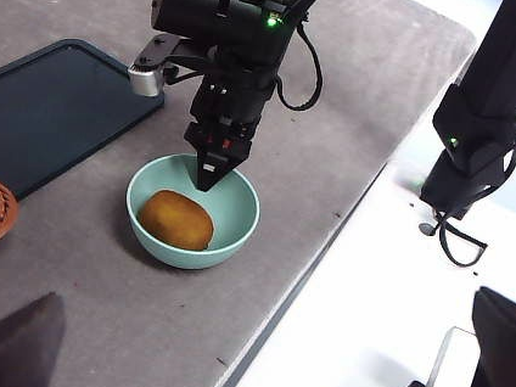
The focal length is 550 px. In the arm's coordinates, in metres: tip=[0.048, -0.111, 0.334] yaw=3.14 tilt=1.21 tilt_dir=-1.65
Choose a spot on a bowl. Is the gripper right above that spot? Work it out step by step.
Bowl: pixel (230, 202)
Spot straight below the gripper: below the image
Error right in the image ≈ 0.016 m
Error up in the image ≈ 0.315 m
Image right, in the arm's axes = (cos(yaw), sin(yaw)) = (cos(3.14), sin(3.14)) = (-1.000, 0.002)
Image up, in the arm's axes = (-sin(yaw), cos(yaw)) = (-0.002, -1.000)
Move = error right × image right + error up × image up = 0.016 × (-1.000, 0.002) + 0.315 × (-0.002, -1.000) = (-0.017, -0.315) m
Goal = tip + move = (0.048, -0.111) + (-0.017, -0.315) = (0.031, -0.426) m
Distance to move = √((-0.017)² + (-0.315)²) = 0.315 m
Lined up (within 0.02 m)? 0.315 ≥ 0.02, so no
